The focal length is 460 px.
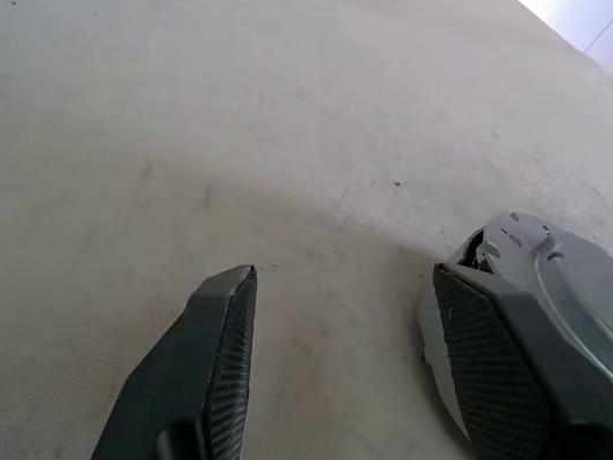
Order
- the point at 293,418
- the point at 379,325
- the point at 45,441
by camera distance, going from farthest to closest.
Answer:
the point at 379,325 > the point at 293,418 > the point at 45,441

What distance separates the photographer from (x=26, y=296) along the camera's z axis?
10.3 cm

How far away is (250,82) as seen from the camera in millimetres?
201

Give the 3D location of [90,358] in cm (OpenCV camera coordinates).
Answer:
(-4.8, 2.9, 10.0)

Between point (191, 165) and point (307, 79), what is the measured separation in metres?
0.10

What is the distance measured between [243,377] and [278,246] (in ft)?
0.20

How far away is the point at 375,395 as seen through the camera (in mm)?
121

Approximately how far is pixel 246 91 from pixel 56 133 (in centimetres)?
8.2

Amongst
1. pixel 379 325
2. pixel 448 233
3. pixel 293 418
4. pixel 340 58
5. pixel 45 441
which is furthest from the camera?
pixel 340 58

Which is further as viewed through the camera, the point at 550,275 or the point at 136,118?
the point at 136,118

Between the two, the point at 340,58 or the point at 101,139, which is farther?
the point at 340,58

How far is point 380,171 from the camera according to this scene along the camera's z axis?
198mm

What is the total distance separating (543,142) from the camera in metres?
0.30

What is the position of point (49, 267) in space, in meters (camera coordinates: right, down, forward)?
(-0.064, 0.009, 0.110)

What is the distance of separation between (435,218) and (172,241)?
0.11 metres

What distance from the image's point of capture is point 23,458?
8.3 centimetres

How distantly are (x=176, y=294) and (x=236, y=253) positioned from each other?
2.4 cm

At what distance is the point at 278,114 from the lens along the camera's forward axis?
0.635 feet

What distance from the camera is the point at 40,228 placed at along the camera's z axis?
0.12m

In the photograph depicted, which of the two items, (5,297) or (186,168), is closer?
(5,297)

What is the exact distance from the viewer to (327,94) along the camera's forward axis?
22.1 cm

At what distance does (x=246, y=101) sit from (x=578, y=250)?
134 mm

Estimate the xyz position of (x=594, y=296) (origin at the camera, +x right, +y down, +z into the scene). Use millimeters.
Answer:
(76, 18, 121)
